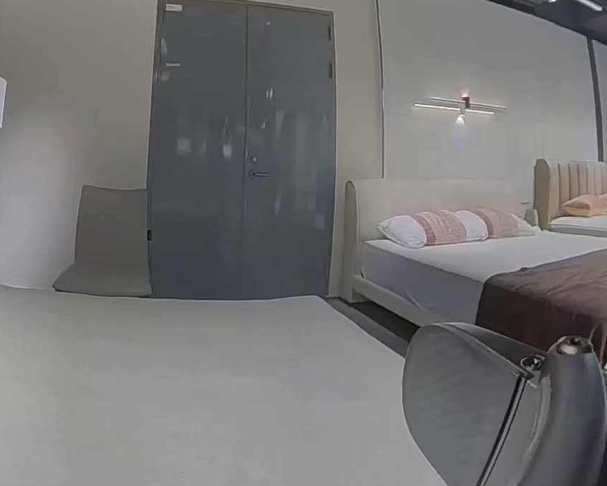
point (x=11, y=273) ↔ point (x=12, y=165) distance (feet):
3
point (x=373, y=395) ↔ point (x=66, y=178) distance (feet):
8
point (x=255, y=241) ↔ point (x=515, y=204) distance (feet):
8
distance from camera to point (x=515, y=204) (feet):
12
lens-to-point (x=231, y=187) distance (feet):
10
point (x=255, y=241) distance to camera (feet):
10
point (x=66, y=178) distance to camera (feet):
8
